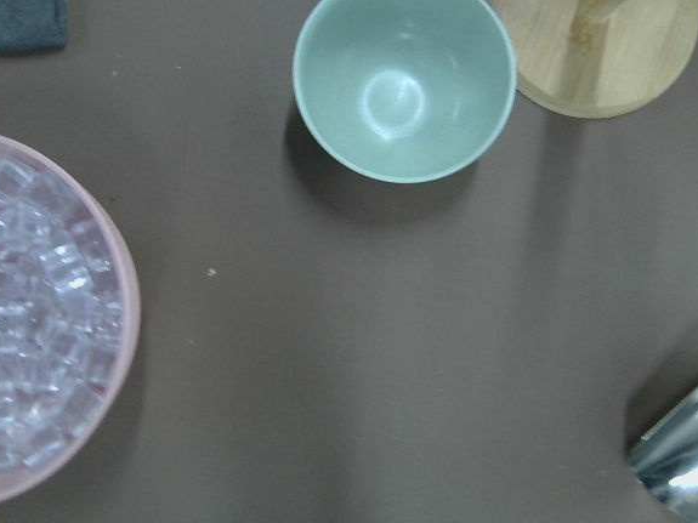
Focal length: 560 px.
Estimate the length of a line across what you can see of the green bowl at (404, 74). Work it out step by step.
Real size ≈ 13.3 cm
Edge pixels: (294, 74), (515, 74)
Size in the image = 515 − 294 = 221 px
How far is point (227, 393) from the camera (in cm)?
38.1
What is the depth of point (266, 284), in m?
0.386
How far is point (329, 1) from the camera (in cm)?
34.3
